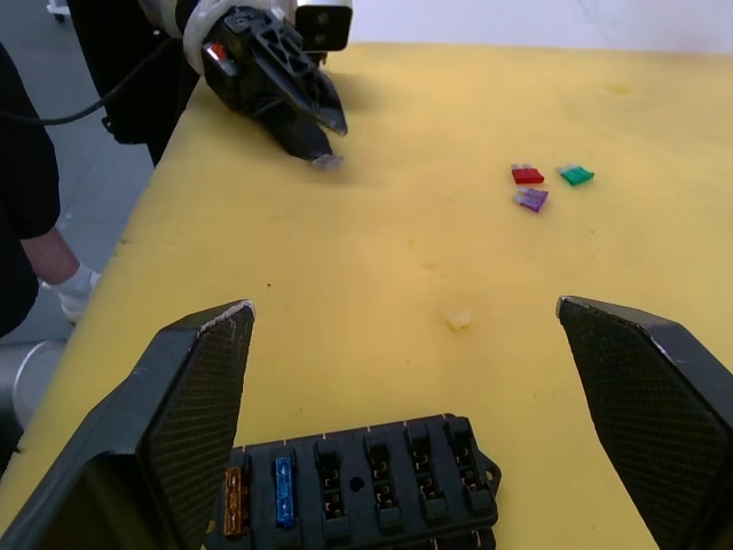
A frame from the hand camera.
> Point column 400, row 361 and point column 593, row 324: which of them is farther from the lens?
point column 400, row 361
> Point column 668, row 425 is how far from the camera? (Unit: inches) Roughly is fine.
3 inches
> camera to point column 478, row 218 distance pls
(Unit: inches) Roughly is fine.
11 inches
> From the camera, how far is point column 393, row 319? (Unit: inches) Roughly is fine.
9 inches
> Which object, point column 425, row 520 or point column 597, row 384, has more distance to the camera?
point column 425, row 520
> What is the true 3D distance from point column 668, row 425 to point column 597, row 384? (Unit: inches) Roughly is fine.
1 inch
> Now find how far point column 425, row 520 is from point column 400, row 361. (Unit: inches) Roughly is fine.
3 inches
